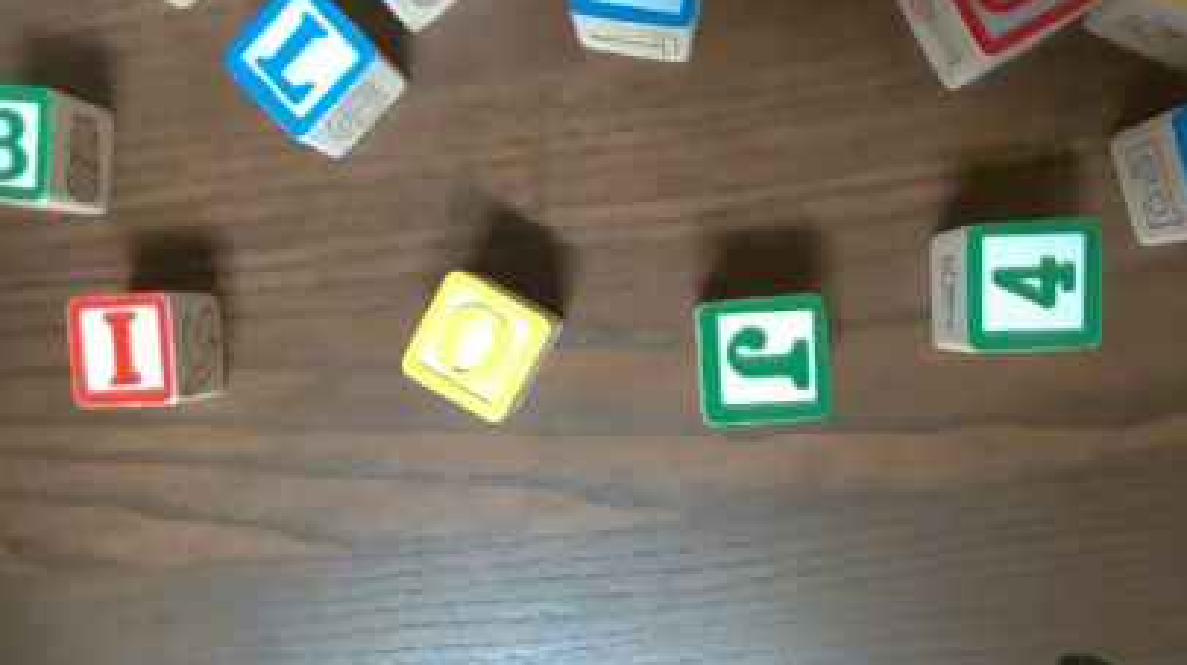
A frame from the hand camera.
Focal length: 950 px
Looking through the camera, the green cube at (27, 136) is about 25 centimetres away.
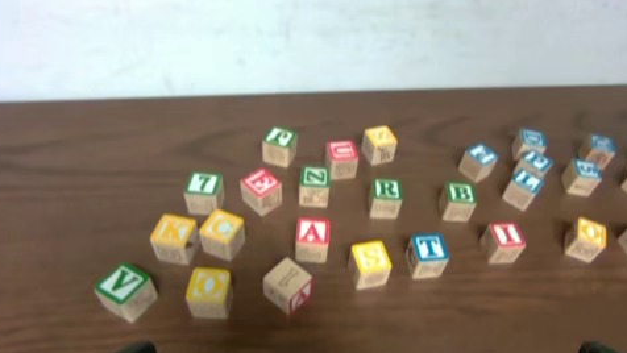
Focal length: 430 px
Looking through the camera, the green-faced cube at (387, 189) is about 44 centimetres away.
